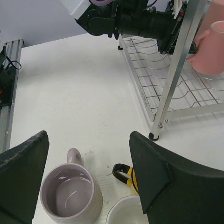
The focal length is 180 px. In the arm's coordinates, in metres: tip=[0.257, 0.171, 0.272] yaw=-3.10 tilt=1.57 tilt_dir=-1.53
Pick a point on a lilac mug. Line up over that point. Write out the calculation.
Lilac mug: at (71, 193)
Where the gripper would land: (107, 207)
Error right in the image: about -0.072 m
Error up in the image: about 0.026 m
Image right, in the arm's axes = (cos(yaw), sin(yaw)) = (cos(-3.10), sin(-3.10)) = (-0.999, -0.042)
Image up, in the arm's axes = (-sin(yaw), cos(yaw)) = (0.042, -0.999)
Move = error right * image right + error up * image up = -0.072 * (-0.999, -0.042) + 0.026 * (0.042, -0.999) = (0.073, -0.023) m
New position = tip + move = (0.257, 0.171) + (0.073, -0.023) = (0.330, 0.148) m
Length of the move = sqrt(0.073^2 + (-0.023)^2) = 0.077 m
Lined up before the move (within 0.02 m)? 0.077 >= 0.02, so no
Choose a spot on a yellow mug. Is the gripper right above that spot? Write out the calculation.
Yellow mug: at (121, 171)
Where the gripper would land: (107, 207)
Error right in the image: about 0.031 m
Error up in the image: about 0.039 m
Image right, in the arm's axes = (cos(yaw), sin(yaw)) = (cos(-3.10), sin(-3.10)) = (-0.999, -0.042)
Image up, in the arm's axes = (-sin(yaw), cos(yaw)) = (0.042, -0.999)
Move = error right * image right + error up * image up = 0.031 * (-0.999, -0.042) + 0.039 * (0.042, -0.999) = (-0.029, -0.040) m
New position = tip + move = (0.257, 0.171) + (-0.029, -0.040) = (0.228, 0.131) m
Length of the move = sqrt((-0.029)^2 + (-0.040)^2) = 0.049 m
Lined up (within 0.02 m)? 0.049 >= 0.02, so no
